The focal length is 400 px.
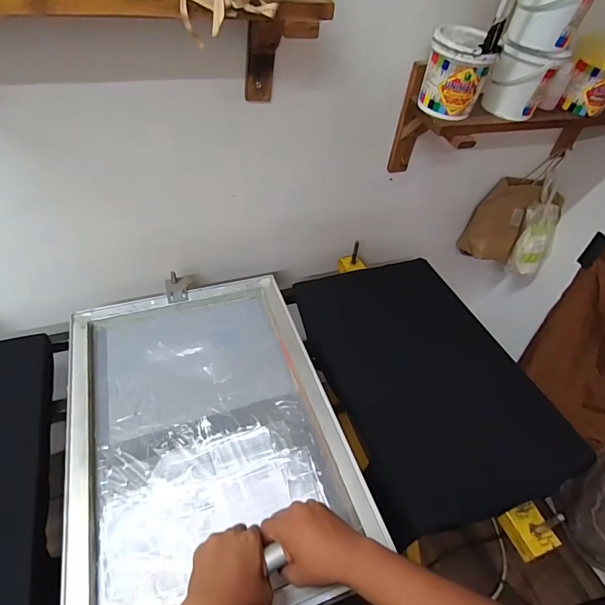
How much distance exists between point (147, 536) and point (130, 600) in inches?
3.13

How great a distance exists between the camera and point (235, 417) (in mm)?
764

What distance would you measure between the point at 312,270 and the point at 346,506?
742mm

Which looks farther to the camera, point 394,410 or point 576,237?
point 576,237

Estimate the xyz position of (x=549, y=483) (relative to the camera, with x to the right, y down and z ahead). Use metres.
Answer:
(0.525, 0.384, 0.847)

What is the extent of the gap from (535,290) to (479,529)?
864 mm

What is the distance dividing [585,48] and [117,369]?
115.2 centimetres

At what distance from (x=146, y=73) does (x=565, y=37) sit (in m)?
0.800

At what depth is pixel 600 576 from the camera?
1372mm

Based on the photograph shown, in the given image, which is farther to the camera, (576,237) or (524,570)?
(524,570)

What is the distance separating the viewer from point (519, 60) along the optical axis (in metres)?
0.735

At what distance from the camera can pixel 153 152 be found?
38.63 inches

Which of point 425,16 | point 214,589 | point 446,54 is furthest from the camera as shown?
point 425,16

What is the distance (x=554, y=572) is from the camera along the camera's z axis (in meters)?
1.359

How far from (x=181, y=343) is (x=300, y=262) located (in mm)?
502

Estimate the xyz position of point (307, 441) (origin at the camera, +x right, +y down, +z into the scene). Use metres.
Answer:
(0.009, 0.258, 0.742)

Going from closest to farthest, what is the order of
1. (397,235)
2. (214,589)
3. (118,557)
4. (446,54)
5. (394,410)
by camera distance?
(214,589) → (118,557) → (446,54) → (394,410) → (397,235)

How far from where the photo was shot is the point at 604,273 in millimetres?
1141

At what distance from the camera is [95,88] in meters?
0.827

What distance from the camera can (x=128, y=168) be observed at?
98.7cm

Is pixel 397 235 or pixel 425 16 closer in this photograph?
pixel 425 16

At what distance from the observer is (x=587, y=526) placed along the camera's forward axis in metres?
1.160

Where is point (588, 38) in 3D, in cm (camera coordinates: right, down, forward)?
(56.7, -52.5, 79.2)
